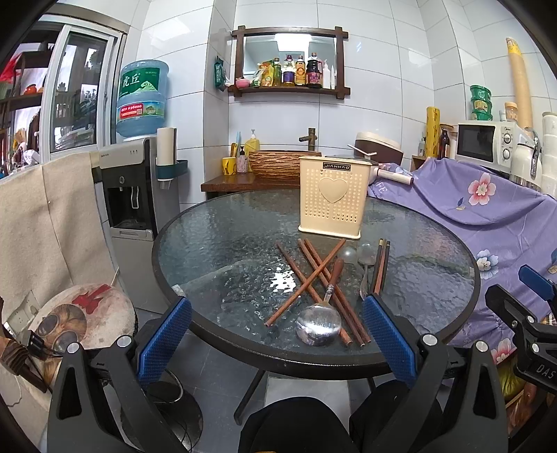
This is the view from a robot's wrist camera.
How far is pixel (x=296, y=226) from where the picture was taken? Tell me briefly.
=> Measured from the camera, pixel (x=296, y=226) is 48.4 centimetres away.
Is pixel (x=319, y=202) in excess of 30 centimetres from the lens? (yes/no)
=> yes
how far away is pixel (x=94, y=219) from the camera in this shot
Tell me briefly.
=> The picture puts pixel (x=94, y=219) at a depth of 76.1 centimetres.
